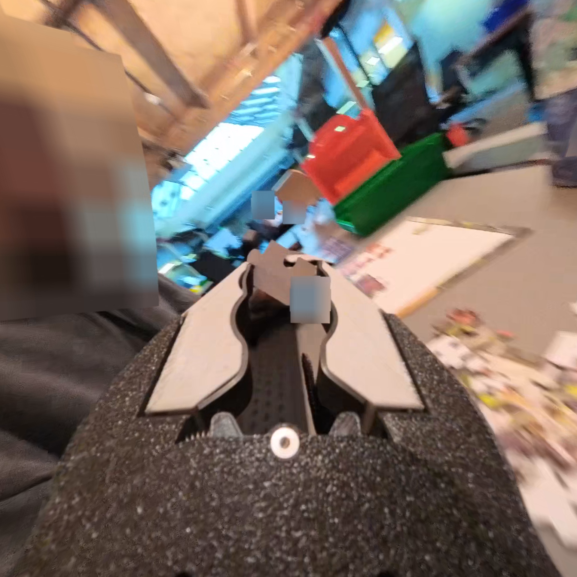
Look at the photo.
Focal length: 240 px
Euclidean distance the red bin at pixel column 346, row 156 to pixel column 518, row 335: 82.9 cm.
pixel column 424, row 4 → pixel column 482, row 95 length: 172.8 cm.
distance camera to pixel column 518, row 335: 20.9 cm.
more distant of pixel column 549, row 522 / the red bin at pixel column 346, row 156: The red bin at pixel column 346, row 156.
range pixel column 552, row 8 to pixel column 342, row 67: 567.8 cm.
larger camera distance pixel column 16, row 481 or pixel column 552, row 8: Pixel column 552, row 8.
